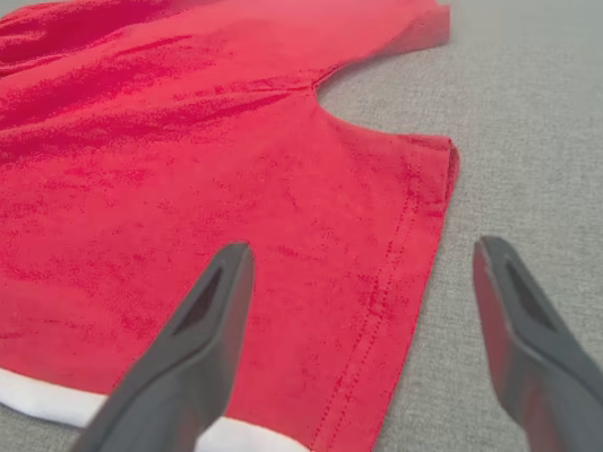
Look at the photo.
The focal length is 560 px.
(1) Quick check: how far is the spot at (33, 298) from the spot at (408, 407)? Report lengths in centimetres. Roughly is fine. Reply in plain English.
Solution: distance from the spot at (33, 298) to the spot at (408, 407) is roughly 15 cm
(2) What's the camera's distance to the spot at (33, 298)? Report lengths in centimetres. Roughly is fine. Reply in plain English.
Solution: The spot at (33, 298) lies at roughly 23 cm from the camera.
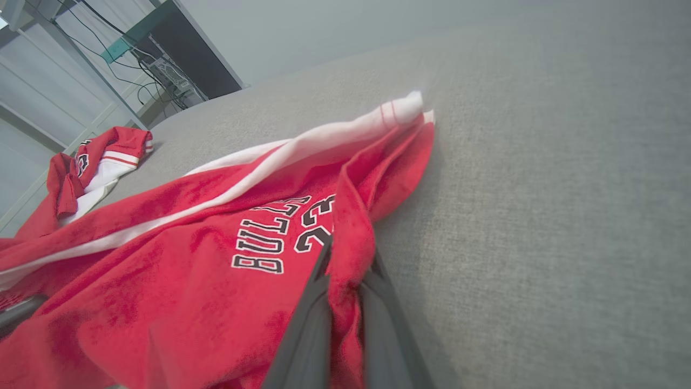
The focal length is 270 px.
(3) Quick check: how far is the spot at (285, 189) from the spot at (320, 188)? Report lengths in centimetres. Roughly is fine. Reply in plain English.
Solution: distance from the spot at (285, 189) to the spot at (320, 188) is roughly 2 cm
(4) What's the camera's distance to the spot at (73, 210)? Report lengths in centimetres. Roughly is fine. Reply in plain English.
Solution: The spot at (73, 210) lies at roughly 35 cm from the camera.
